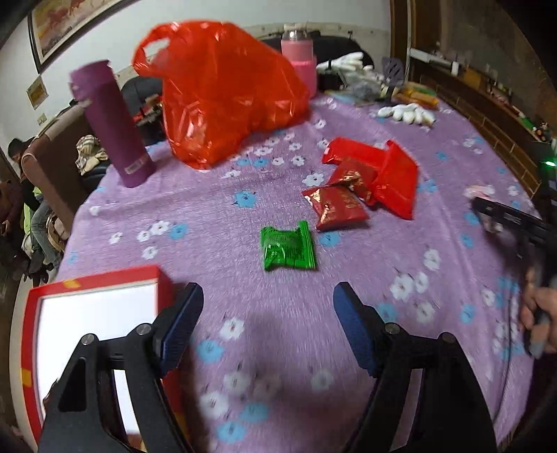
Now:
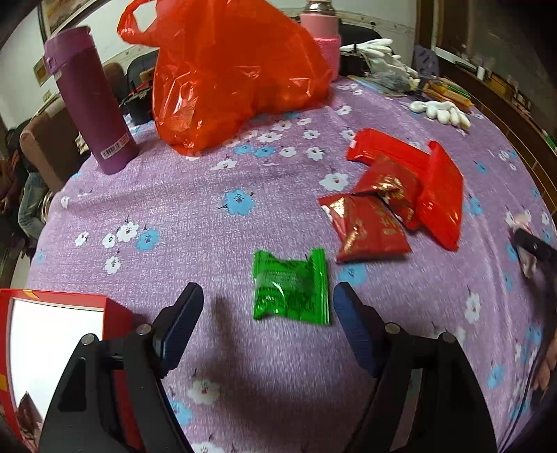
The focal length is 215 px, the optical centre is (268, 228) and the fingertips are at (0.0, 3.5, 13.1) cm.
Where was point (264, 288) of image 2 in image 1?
[270, 246]
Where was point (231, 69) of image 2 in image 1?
[230, 99]
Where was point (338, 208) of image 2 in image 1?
[316, 196]
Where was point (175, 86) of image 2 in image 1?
[186, 114]
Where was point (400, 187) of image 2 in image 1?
[359, 177]
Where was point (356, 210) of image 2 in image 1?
[327, 196]
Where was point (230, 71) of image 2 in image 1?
[230, 100]
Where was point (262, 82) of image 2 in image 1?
[254, 106]
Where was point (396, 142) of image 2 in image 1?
[360, 146]
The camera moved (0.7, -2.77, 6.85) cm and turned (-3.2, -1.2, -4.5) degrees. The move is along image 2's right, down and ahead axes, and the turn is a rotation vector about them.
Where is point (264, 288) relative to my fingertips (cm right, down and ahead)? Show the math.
Same point in image 1: (270, 246)
Lens distortion: small
Corrected for the turn = (270, 246) rotated by (3.2, 1.2, 4.5) degrees = (274, 234)
Disparity in y = 234 - 288 = -54 px
Pixels from centre = 234 - 228 = 6 px
Depth = (focal length × move down - pixels from centre × move ahead) / disparity = (215 × (-2.77) - 6 × 6.85) / (-54) = (-595.55 - 41.1) / (-54) = -636.65 / (-54) = 11.8 cm
Right of the camera = (x - centre x) × depth / focal length = (264 - 268) × 11.8 / 215 = -0.2 cm
Down from the camera = (y - centre y) × depth / focal length = (288 - 228) × 11.8 / 215 = 3.3 cm
From the fingertips = (right, down, depth) - fingertips = (-0.2, 3.3, 11.8) - (0.0, 3.5, 13.1) = (-0.2, -0.2, -1.3) cm
Is that point where the fingertips would close? yes
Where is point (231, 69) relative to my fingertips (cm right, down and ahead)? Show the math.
Same point in image 1: (230, 99)
Lens distortion: too large to triangulate
Depth by eye ≈ 18.5 cm
Right of the camera ≈ -4.0 cm
Down from the camera ≈ -17.3 cm
From the fingertips = (right, down, depth) - fingertips = (-4.0, -17.3, 18.5) - (0.0, 3.5, 13.1) = (-4.0, -20.8, 5.4) cm
Is that point where the fingertips would close? no
